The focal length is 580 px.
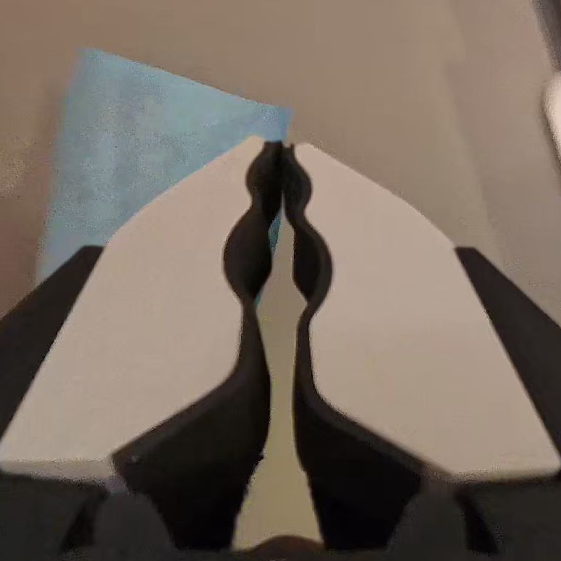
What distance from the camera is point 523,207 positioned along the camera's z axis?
33.6 cm

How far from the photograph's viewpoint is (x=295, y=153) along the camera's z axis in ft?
0.383

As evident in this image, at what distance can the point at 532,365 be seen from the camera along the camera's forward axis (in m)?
0.077

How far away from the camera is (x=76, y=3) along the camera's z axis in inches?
10.64

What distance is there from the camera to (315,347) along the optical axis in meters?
0.079

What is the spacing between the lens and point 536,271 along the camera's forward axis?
33.3 cm

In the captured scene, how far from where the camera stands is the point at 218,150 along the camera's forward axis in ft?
0.578

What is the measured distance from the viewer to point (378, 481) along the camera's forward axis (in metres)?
0.072

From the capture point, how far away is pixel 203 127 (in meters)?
0.179
